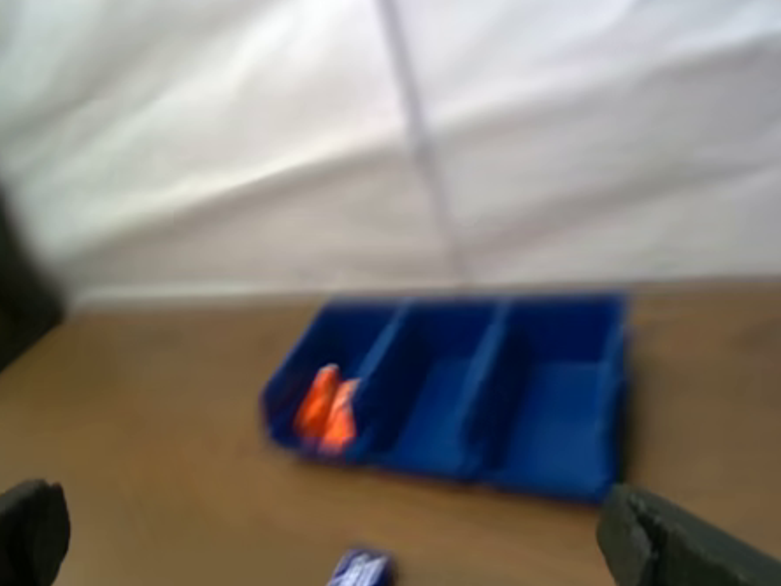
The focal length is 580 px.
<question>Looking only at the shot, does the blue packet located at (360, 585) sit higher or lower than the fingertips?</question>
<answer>Lower.</answer>
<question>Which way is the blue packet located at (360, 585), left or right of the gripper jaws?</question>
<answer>Right.</answer>
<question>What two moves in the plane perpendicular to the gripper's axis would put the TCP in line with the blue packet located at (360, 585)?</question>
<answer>1.1 centimetres right and 28.6 centimetres down.</answer>
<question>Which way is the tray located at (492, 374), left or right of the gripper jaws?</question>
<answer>Right.</answer>
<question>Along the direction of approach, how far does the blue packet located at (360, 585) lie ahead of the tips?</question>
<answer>Approximately 18.8 centimetres.</answer>
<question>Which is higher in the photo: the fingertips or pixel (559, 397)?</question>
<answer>Pixel (559, 397).</answer>
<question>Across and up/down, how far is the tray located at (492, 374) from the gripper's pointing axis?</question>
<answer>11.4 centimetres right and 18.4 centimetres down.</answer>
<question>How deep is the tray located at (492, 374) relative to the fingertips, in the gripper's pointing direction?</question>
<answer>Approximately 30.0 centimetres.</answer>
